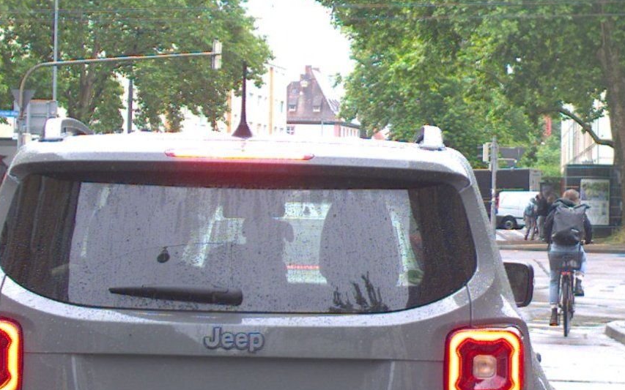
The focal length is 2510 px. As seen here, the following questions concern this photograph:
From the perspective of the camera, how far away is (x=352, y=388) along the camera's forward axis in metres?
6.48

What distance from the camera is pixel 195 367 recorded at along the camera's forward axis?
20.5ft

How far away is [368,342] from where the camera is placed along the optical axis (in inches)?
254

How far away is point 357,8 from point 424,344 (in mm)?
70911

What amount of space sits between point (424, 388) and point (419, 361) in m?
0.10

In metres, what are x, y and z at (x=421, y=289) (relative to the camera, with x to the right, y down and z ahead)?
(0.28, 0.24, 6.48)

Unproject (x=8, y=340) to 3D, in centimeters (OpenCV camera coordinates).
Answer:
(-79, 38, 658)

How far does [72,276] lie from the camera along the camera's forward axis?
6528mm

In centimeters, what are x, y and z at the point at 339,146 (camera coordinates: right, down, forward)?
(8, -14, 736)

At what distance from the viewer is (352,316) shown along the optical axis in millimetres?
6483

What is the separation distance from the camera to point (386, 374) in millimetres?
6485

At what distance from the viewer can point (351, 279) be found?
254 inches

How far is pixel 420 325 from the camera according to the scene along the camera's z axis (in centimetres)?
644

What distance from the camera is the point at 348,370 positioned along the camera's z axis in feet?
21.2
